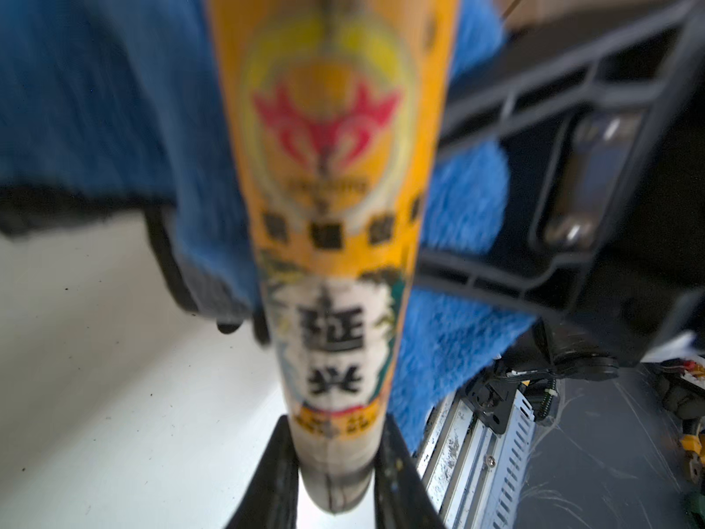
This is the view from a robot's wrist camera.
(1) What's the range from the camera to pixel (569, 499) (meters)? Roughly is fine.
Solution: The depth is 0.37 meters.
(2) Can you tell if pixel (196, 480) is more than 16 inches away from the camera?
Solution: no
